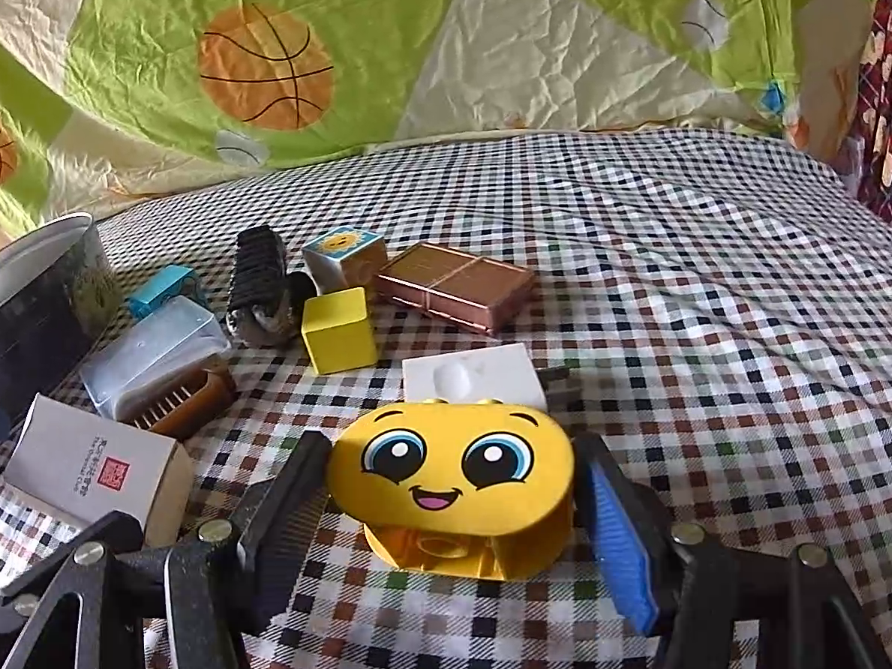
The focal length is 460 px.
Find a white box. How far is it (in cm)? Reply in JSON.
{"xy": [482, 373], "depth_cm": 16.1}
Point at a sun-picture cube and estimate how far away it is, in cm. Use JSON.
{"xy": [349, 255], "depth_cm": 22.8}
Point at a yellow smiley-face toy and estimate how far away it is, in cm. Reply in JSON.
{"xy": [449, 489], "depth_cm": 10.0}
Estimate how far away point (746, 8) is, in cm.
34.4
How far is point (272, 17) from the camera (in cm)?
37.9
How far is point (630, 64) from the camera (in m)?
0.41
